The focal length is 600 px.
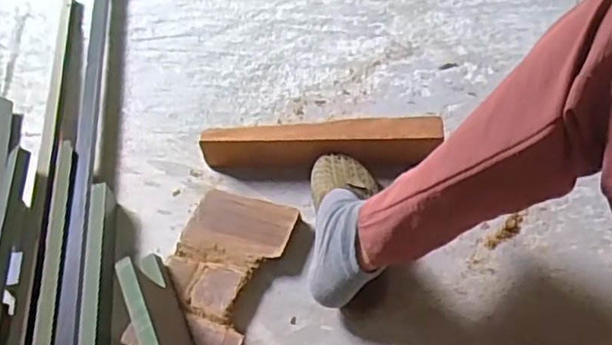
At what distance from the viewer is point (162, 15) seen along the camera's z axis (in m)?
1.084

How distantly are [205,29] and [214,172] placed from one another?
34.0 cm

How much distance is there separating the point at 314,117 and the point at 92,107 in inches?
13.42

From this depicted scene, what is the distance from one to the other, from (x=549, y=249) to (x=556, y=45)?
1.022ft

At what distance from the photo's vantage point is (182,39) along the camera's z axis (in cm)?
103.3

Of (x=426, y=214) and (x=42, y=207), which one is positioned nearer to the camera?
(x=426, y=214)

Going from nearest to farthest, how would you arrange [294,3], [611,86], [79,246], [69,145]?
[611,86], [79,246], [69,145], [294,3]

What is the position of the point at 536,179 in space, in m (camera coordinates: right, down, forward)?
(0.195, 0.006, 0.497)

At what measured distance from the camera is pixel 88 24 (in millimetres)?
1080

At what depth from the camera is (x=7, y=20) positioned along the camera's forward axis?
112.9cm

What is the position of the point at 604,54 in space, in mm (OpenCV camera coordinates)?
(214, -85, 418)

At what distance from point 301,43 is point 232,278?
0.455 m

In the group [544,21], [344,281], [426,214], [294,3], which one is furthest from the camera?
[294,3]

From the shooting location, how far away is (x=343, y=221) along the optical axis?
0.621 metres

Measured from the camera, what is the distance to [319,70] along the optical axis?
0.942 m

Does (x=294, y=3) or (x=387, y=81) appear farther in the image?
(x=294, y=3)

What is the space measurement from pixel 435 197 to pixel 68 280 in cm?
45.2

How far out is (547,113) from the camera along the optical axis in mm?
449

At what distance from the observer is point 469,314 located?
0.652 metres

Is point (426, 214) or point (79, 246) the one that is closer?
point (426, 214)

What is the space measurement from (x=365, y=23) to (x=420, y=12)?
0.310 feet

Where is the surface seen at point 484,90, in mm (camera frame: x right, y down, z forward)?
(265, -122, 877)

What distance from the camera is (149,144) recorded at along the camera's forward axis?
876 millimetres
